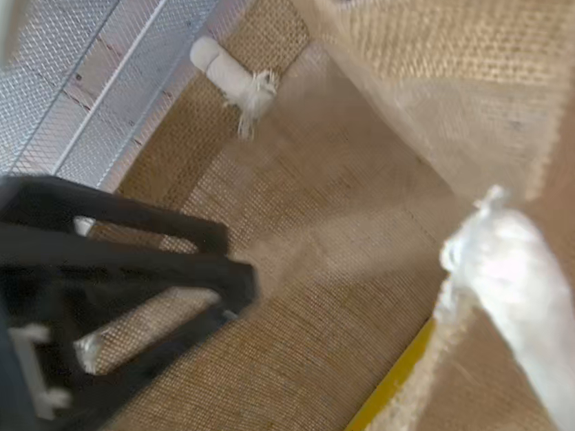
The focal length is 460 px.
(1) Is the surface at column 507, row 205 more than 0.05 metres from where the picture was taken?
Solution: yes
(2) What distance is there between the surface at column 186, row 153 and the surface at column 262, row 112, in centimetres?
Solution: about 3.9 centimetres
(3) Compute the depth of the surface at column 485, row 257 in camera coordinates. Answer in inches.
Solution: about 2.7 inches
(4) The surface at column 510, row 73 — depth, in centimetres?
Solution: about 9.7 centimetres
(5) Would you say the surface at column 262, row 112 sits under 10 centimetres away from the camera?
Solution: no
